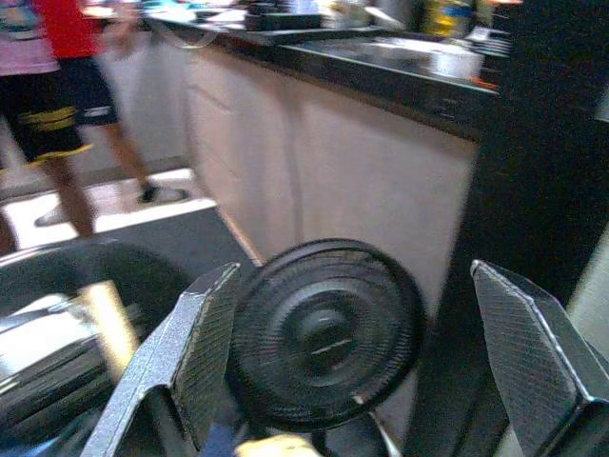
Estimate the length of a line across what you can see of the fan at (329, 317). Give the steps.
Actual size ≈ 30.6 cm
Opposite edges: (314, 430), (341, 239)
Apparent size = sqrt((341 - 314)^2 + (430 - 239)^2) = 193 px
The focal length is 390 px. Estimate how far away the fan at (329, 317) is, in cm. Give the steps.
Depth = focal length * actual size / apparent size = 390 * 30.6 / 193 = 61.8 cm
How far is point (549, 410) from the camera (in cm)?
7.1
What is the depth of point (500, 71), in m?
0.346
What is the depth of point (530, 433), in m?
0.077
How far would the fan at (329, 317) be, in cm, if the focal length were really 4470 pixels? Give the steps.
Depth = focal length * actual size / apparent size = 4470 * 30.6 / 193 = 708.7 cm
